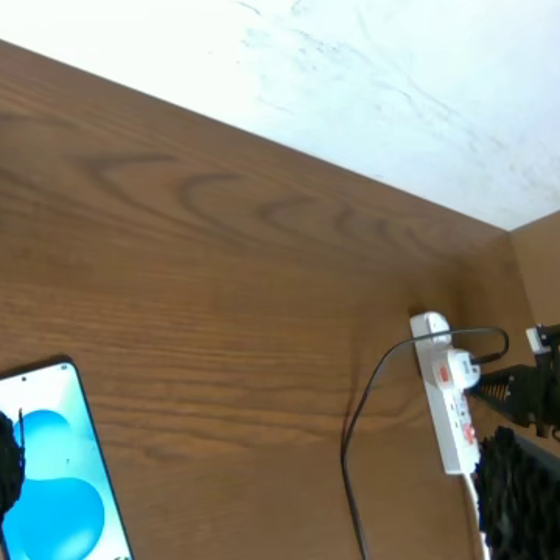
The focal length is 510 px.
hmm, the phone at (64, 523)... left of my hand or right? left
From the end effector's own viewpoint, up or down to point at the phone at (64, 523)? down
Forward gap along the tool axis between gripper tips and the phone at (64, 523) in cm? 15.4 centimeters
